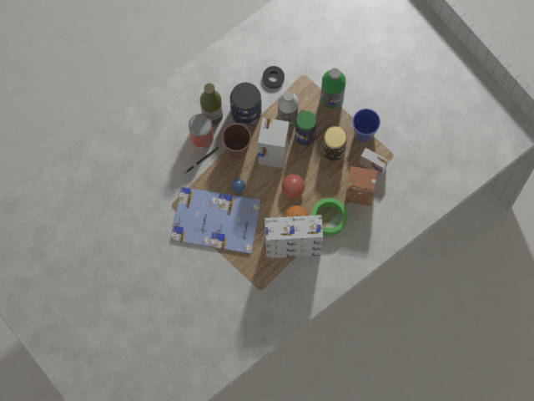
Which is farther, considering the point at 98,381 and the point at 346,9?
the point at 346,9

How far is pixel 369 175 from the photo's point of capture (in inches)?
165.34

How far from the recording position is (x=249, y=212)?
4299 mm

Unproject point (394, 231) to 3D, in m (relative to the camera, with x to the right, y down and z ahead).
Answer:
(0.358, 0.088, 4.294)

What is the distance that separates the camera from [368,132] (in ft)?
14.335

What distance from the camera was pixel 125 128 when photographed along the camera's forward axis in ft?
14.368

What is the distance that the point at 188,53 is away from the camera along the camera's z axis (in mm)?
5275

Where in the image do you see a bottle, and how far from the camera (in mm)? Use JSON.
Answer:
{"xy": [288, 107], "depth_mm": 4256}

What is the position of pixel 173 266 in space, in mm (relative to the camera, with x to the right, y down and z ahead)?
(-260, 185, 4269)

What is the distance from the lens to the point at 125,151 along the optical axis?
436.0 cm

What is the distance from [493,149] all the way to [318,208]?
53.7 centimetres

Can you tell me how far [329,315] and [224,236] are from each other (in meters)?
0.859

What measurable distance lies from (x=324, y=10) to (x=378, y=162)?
516 mm

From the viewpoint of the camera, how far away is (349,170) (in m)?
4.343

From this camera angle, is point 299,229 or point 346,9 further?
point 346,9

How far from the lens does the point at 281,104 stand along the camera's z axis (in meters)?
4.260

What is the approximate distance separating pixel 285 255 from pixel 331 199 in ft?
0.666
